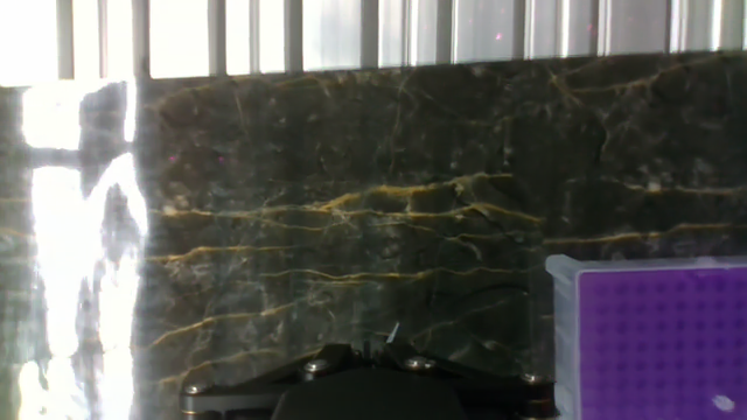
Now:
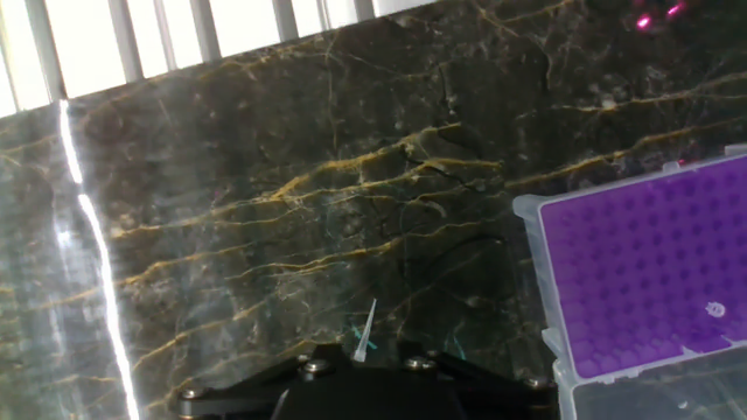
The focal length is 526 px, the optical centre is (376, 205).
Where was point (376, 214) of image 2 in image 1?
[415, 243]
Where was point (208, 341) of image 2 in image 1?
[233, 329]
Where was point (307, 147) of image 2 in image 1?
[364, 168]
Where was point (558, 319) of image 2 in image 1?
[572, 380]
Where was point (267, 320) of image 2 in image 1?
[293, 321]
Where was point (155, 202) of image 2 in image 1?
[212, 190]
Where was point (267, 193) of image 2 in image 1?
[318, 203]
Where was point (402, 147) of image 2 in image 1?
[452, 186]
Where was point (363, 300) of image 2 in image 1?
[386, 321]
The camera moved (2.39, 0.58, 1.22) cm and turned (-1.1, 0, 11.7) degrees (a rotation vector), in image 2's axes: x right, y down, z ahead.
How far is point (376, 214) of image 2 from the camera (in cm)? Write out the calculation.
Same point in image 1: (415, 243)
Lens distortion: small
Corrected for the turn = (415, 243) rotated by (1.1, 0, -11.7) degrees = (421, 224)
Disparity in x = 421 - 376 = 45 px
Pixels from centre = 421 - 376 = 45 px
Depth = (focal length · move right - pixels from centre · move ahead) / disparity = (526 · 2.39 - 45 · 1.22) / 45 = (1257.14 - 54.9) / 45 = 1202.24 / 45 = 26.7 cm
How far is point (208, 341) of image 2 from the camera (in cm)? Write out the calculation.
Same point in image 1: (233, 329)
Lens distortion: small
Corrected for the turn = (233, 329) rotated by (1.1, 0, -11.7) degrees = (261, 345)
Disparity in x = 261 - 208 = 53 px
Pixels from centre = 261 - 376 = -115 px
Depth = (focal length · move right - pixels from centre · move ahead) / disparity = (526 · 2.39 - (-115) · 1.22) / 53 = (1257.14 - (-140.3)) / 53 = 1397.44 / 53 = 26.4 cm
